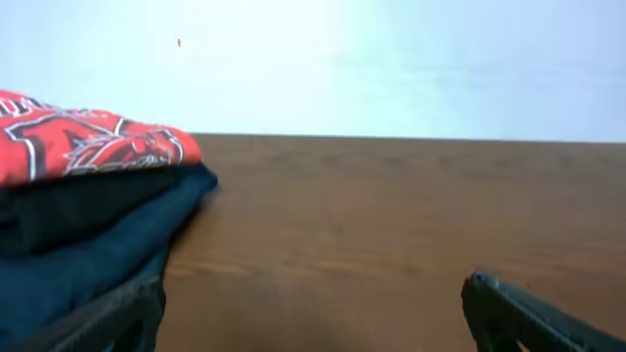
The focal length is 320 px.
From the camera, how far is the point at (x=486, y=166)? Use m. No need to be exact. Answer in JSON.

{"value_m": 0.55}

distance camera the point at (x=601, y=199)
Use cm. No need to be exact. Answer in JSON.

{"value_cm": 48}

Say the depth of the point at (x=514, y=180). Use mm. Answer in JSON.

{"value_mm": 517}

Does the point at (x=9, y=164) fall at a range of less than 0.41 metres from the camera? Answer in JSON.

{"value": true}

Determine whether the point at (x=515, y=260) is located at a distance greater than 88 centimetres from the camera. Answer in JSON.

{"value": false}

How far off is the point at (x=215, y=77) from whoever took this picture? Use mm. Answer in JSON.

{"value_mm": 571}

